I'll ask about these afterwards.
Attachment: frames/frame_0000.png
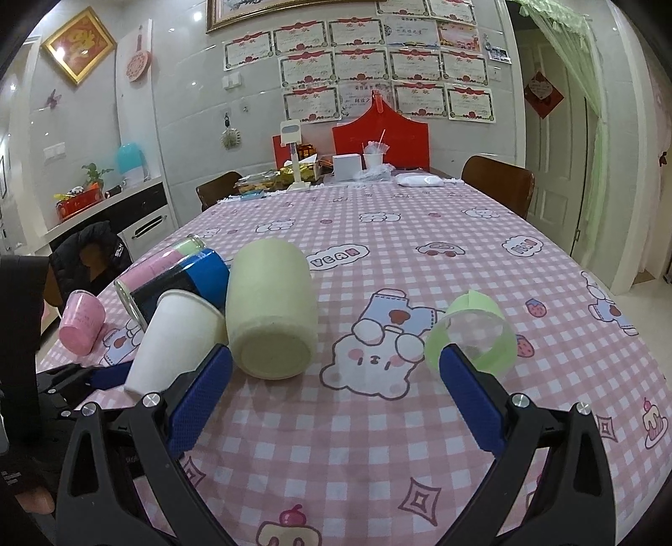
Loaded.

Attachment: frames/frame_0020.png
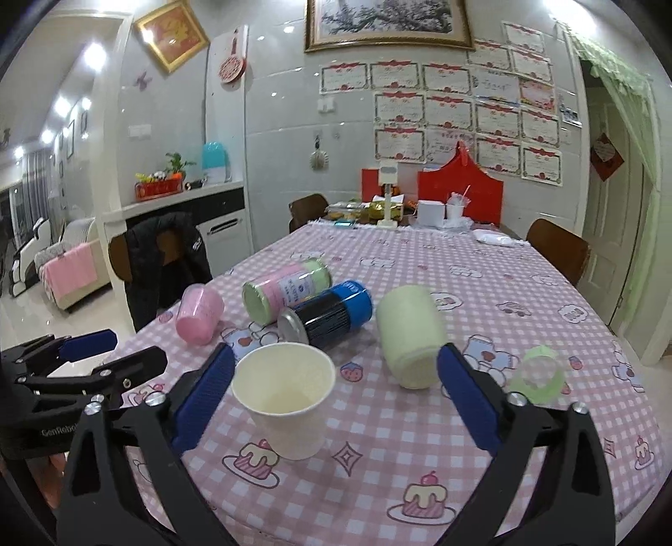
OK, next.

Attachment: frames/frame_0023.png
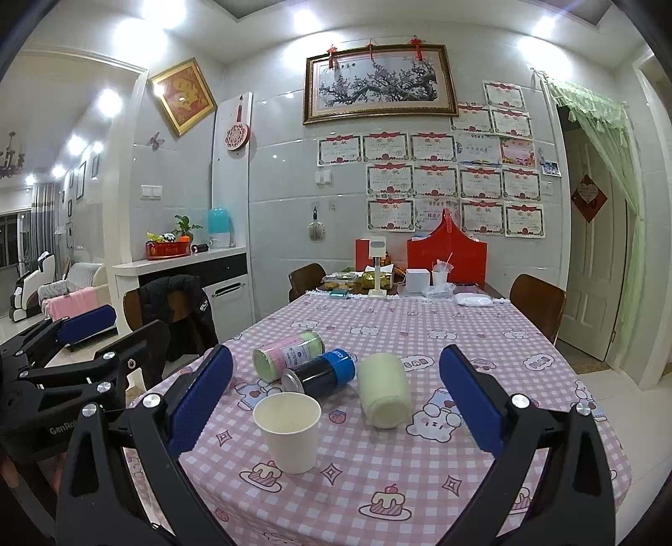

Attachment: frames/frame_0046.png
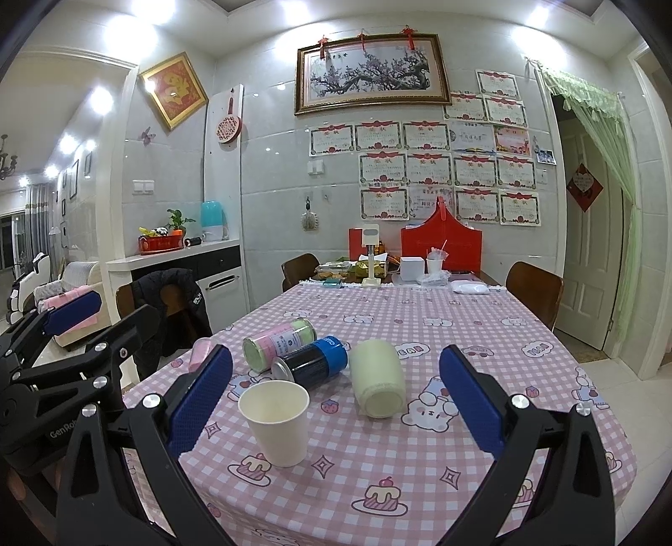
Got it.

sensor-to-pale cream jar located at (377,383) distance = 11.6 inches.
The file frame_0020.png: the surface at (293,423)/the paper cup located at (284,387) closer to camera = The surface at (293,423).
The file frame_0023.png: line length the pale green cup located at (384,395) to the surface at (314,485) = 5.7 inches.
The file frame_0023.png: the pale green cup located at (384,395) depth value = 11.9 inches.
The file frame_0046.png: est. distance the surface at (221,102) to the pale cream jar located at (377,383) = 81.8 inches.
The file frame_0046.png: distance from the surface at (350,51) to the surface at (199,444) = 75.9 inches.
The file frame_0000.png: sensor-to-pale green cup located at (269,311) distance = 6.2 inches.
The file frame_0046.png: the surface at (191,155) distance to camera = 59.9 inches.
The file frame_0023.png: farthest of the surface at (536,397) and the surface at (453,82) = The surface at (453,82).
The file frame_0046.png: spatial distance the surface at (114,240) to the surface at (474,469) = 64.1 inches.
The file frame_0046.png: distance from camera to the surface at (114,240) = 40.0 inches.
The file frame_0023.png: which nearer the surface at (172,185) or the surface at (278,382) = The surface at (278,382).
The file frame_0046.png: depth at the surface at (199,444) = 9.6 inches.
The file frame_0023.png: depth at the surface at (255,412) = 9.5 inches.
